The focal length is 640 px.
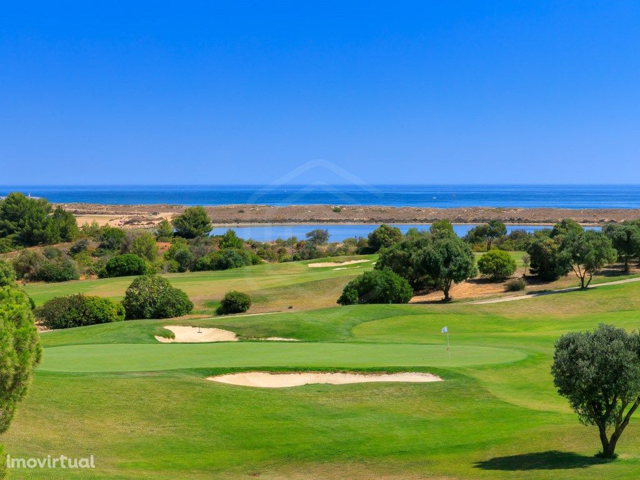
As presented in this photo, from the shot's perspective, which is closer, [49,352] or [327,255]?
[49,352]

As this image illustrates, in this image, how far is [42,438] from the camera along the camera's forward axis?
45.2 ft

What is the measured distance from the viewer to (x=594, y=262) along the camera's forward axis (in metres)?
42.4

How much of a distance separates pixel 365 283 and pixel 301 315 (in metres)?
8.74

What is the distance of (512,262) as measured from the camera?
164ft

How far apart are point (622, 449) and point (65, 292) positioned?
4273cm

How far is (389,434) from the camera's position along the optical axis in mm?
15203

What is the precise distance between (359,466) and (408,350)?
10.9 metres

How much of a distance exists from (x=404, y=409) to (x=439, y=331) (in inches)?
637

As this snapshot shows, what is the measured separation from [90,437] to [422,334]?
20.2 metres

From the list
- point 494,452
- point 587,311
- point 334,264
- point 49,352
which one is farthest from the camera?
point 334,264

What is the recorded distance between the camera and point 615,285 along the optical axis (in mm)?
43094

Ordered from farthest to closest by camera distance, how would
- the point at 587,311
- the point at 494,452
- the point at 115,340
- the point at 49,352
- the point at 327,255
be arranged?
the point at 327,255 > the point at 587,311 > the point at 115,340 > the point at 49,352 > the point at 494,452

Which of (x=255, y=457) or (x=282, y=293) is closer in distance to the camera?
(x=255, y=457)

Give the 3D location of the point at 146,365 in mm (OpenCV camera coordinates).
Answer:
(-5625, 4084, 20641)

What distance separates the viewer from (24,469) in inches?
464

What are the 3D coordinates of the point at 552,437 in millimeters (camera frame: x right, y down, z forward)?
(5279, 4483, 14469)

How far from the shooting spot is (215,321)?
34.0 meters

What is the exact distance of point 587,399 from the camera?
41.4ft

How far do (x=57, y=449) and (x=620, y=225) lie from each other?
154 ft

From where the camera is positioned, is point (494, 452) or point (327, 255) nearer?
point (494, 452)

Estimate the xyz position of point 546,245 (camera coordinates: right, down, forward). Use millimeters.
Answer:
(16910, 397, 47500)

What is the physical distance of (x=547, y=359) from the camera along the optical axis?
22359mm
